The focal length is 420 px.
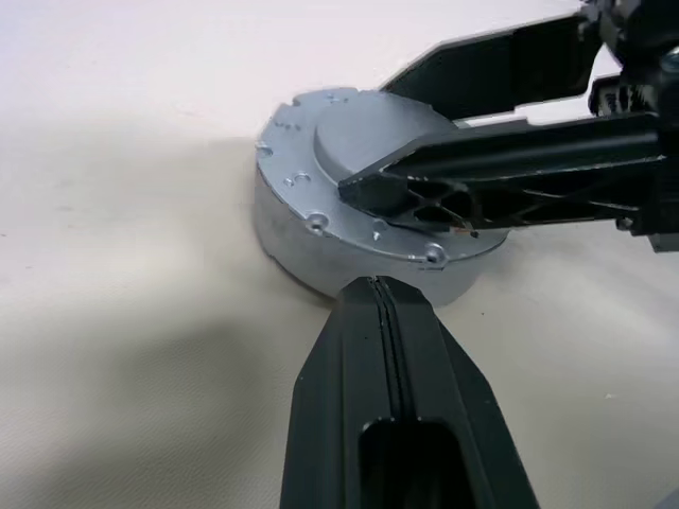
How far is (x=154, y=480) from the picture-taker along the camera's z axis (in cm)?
9.6

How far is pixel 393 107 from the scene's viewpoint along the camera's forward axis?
5.92 inches

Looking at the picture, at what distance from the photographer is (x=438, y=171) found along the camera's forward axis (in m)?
0.101

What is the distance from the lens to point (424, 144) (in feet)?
0.341

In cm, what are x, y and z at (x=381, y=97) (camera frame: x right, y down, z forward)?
(1.5, -5.9, 15.4)

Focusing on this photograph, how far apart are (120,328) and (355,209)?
0.248 feet

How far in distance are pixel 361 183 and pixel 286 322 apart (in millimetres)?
49

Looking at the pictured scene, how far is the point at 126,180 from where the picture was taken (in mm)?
158

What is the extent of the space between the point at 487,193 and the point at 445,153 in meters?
0.014

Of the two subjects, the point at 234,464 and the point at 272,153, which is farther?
the point at 272,153

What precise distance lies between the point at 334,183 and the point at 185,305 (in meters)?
0.059

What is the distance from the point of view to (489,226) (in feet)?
0.356

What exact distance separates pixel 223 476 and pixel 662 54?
0.501 feet

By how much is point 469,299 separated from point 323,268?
5.9 centimetres

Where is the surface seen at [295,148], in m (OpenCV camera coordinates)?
(-0.014, -0.035, 0.135)

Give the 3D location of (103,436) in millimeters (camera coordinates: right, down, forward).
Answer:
(-57, 44, 100)

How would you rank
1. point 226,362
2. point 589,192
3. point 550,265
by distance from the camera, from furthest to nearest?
point 550,265 → point 226,362 → point 589,192

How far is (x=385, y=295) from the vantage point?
0.268 ft

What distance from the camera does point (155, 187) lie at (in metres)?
0.159

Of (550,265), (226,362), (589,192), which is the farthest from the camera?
(550,265)

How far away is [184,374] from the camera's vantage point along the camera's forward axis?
0.371 feet

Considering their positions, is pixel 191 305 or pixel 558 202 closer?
pixel 558 202

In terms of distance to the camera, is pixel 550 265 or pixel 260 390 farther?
pixel 550 265
